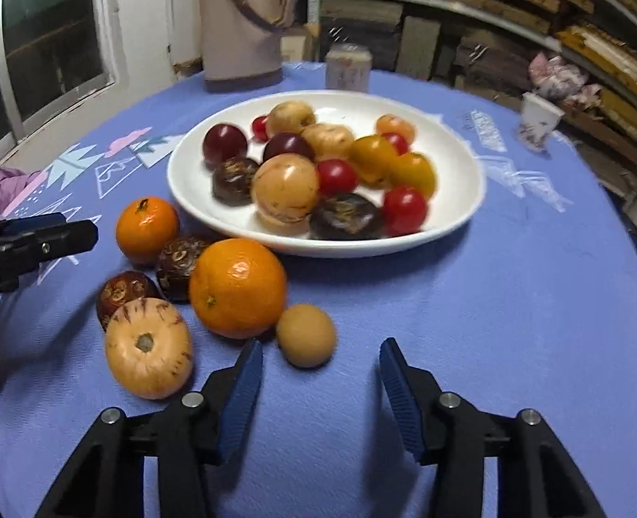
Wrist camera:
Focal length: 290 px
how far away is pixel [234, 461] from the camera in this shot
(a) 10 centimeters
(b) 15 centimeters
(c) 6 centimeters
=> (a)
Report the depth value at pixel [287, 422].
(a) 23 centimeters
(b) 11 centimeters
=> (b)
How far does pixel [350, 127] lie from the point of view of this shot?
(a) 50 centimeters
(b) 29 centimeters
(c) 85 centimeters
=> (b)
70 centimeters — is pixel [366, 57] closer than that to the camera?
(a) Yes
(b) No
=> (a)
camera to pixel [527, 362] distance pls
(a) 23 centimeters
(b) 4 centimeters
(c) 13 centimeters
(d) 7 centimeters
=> (c)
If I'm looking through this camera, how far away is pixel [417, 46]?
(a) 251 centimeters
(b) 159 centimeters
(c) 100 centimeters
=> (c)
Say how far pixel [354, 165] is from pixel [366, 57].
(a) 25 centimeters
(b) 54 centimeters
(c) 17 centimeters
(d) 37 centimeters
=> (a)
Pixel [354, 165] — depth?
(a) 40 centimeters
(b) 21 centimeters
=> (b)
